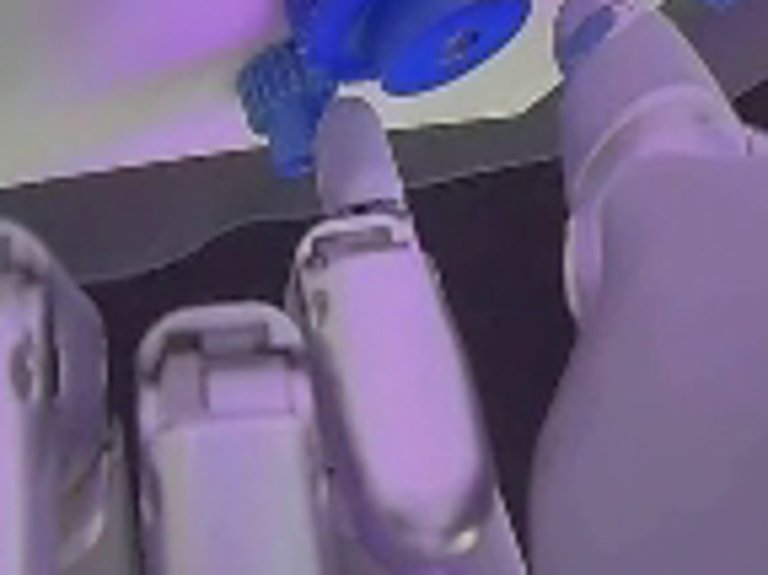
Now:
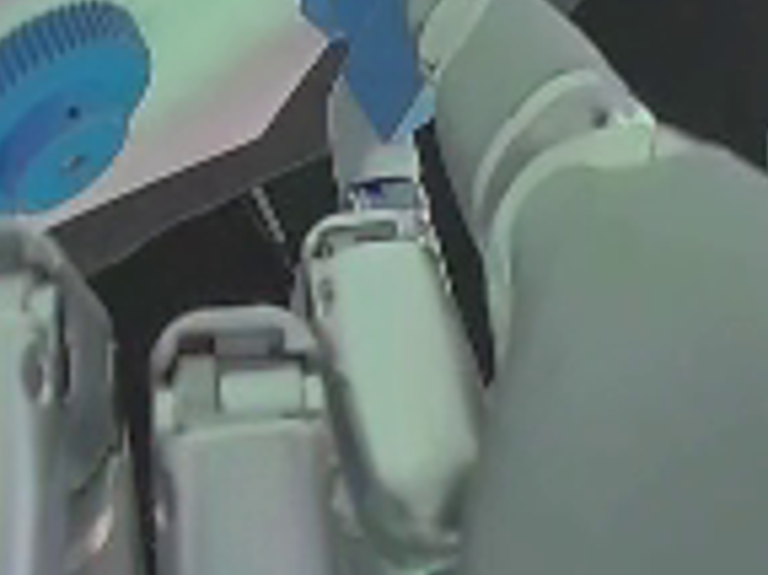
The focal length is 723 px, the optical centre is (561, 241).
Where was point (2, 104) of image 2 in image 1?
out of view
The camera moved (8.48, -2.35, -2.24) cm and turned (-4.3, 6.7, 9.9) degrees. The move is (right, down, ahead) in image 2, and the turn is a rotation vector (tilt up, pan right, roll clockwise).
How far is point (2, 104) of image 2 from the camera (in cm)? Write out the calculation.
In image 1: out of view, so can't triangulate
Depth ≈ 13.7 cm
